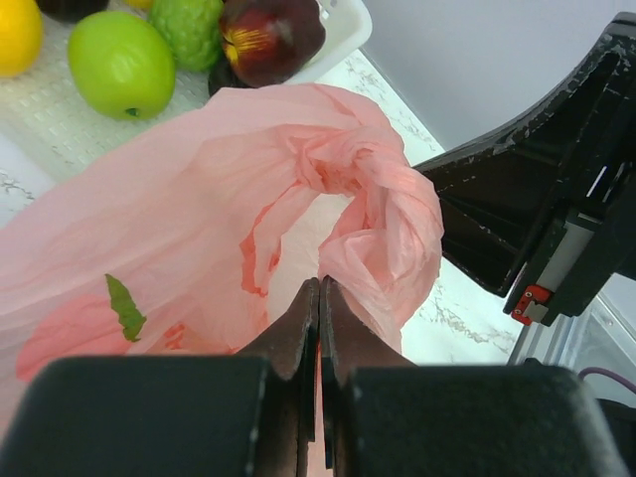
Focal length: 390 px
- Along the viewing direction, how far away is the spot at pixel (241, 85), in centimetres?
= 34.6
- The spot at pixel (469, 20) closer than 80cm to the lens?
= yes
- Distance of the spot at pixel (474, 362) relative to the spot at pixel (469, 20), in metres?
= 0.427
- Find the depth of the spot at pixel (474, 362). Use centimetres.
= 46.4
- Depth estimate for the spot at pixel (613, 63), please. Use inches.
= 4.1
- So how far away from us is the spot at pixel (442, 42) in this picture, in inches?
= 20.8
